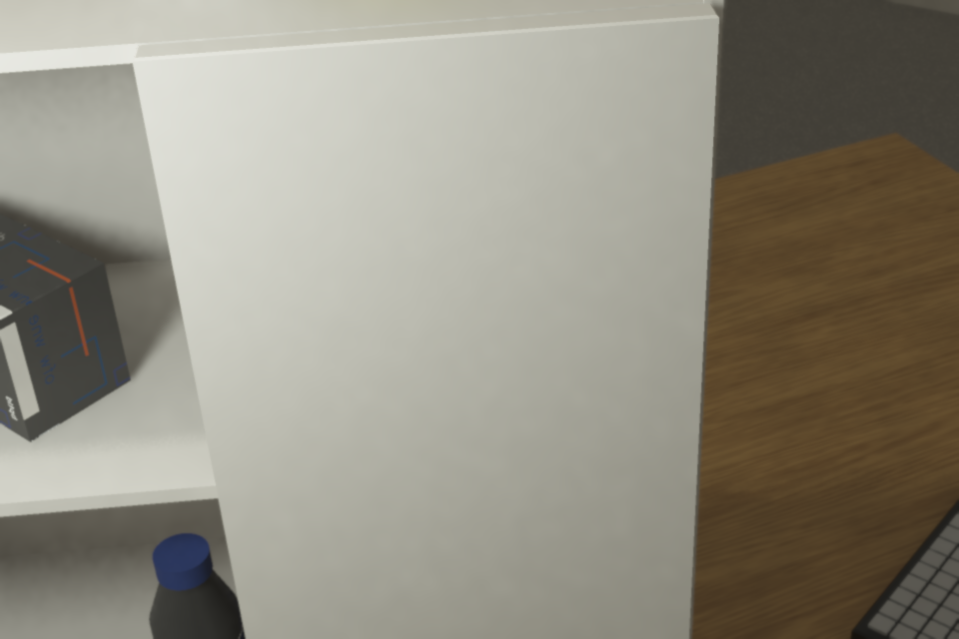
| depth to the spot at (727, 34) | 3.9 m. |
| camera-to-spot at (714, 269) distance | 1.7 m. |
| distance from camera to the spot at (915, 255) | 1.7 m. |
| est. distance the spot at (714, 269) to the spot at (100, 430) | 1.1 m. |
